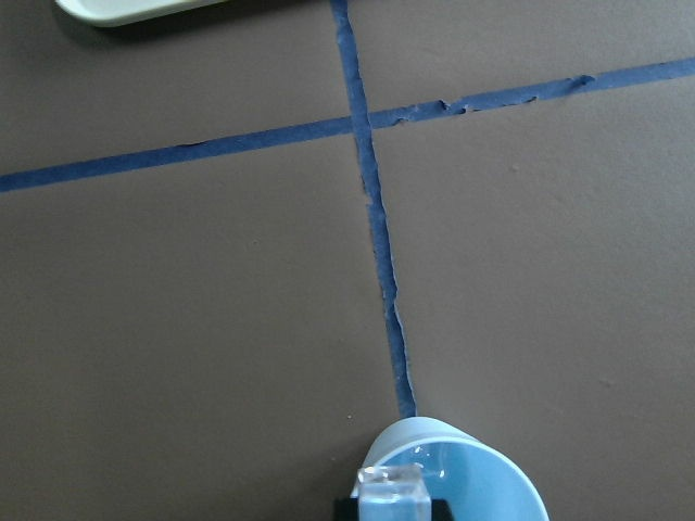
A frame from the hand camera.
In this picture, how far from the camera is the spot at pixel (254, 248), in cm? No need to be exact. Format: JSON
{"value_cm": 28}

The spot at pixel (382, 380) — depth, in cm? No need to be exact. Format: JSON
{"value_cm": 27}

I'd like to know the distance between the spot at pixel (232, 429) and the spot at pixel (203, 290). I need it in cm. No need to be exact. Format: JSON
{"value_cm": 8}

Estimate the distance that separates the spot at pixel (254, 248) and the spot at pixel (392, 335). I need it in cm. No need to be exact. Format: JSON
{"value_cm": 9}

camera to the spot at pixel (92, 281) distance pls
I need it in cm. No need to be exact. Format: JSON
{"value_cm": 28}

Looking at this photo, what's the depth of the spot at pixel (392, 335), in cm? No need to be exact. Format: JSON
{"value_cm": 27}

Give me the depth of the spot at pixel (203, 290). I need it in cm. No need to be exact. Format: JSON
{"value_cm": 28}

